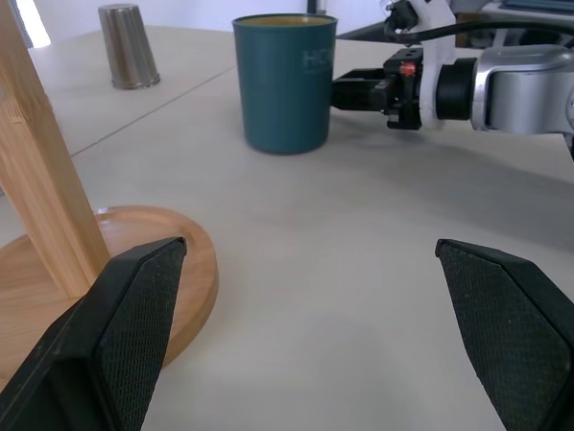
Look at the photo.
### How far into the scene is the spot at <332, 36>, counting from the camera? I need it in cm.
Close to 28.2cm.

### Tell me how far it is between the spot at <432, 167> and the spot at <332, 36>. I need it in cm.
Looks like 12.4cm.

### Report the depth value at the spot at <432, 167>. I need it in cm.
Its depth is about 29.4cm.

